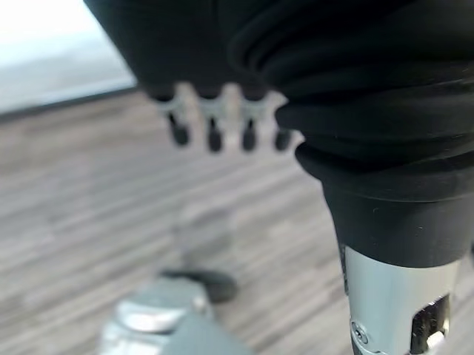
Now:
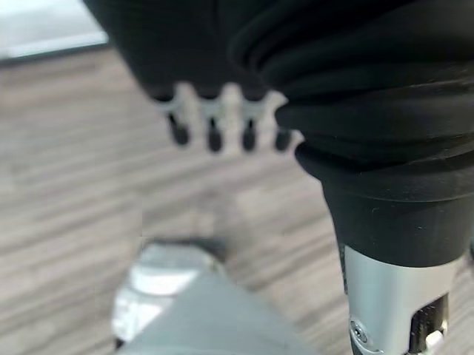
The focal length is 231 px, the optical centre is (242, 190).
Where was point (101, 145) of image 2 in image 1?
[133, 190]
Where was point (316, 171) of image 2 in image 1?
on the gripper
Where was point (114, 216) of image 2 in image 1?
[151, 262]
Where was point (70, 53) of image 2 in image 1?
[98, 99]
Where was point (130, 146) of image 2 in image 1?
[161, 190]
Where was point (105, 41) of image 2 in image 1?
[131, 83]
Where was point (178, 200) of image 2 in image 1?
[210, 242]
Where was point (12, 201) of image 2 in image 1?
[50, 252]
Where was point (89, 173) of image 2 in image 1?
[124, 219]
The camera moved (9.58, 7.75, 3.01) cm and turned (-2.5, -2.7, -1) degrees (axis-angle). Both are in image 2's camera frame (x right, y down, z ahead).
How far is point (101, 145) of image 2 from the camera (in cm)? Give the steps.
Same point in image 1: (133, 190)
Lens distortion: small
Corrected for the turn = (133, 190) rotated by (2.5, 2.7, 1) degrees = (146, 178)
Shift in x = 146 - 101 = 45 px
Pixels from centre = 146 - 242 = -96 px
Depth = (focal length · move right - pixels from centre · move ahead) / shift = (231 · 9.58 - (-96) · 3.01) / 45 = (2212.98 - (-288.96)) / 45 = 2501.94 / 45 = 55.6 cm
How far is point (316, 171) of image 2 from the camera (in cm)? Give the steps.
Same point in image 1: it moves with the camera, so can't triangulate
Depth by eye ≈ 8.8 cm
